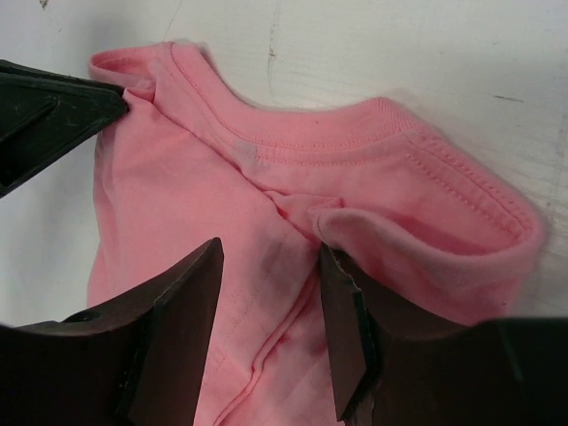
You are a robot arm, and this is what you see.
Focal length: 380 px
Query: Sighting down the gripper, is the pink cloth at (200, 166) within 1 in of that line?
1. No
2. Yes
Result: 1.
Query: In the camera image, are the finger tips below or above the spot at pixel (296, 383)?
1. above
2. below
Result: 1.
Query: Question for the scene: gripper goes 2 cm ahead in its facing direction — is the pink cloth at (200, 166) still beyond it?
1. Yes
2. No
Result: 1.
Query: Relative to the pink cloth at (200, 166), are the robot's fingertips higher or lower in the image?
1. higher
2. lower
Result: 2.
